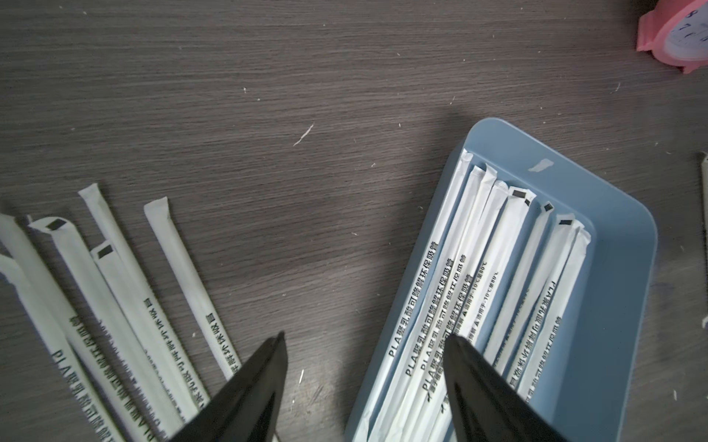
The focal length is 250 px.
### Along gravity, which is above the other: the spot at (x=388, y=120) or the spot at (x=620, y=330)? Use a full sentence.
Of the spot at (x=388, y=120) and the spot at (x=620, y=330), the spot at (x=620, y=330) is higher.

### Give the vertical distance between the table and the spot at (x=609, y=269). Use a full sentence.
Measured up from the table, the spot at (x=609, y=269) is at 0.7 inches.

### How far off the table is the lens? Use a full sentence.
The camera is 7.7 inches above the table.

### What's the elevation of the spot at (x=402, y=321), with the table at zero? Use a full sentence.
The spot at (x=402, y=321) is 0.7 inches above the table.

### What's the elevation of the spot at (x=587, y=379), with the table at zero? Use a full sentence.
Relative to the table, the height of the spot at (x=587, y=379) is 0.7 inches.

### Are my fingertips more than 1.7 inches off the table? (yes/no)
Yes

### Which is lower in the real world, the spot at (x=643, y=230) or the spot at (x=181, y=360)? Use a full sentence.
Of the spot at (x=643, y=230) and the spot at (x=181, y=360), the spot at (x=181, y=360) is lower.

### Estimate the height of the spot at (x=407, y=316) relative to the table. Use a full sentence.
Measured up from the table, the spot at (x=407, y=316) is at 0.6 inches.

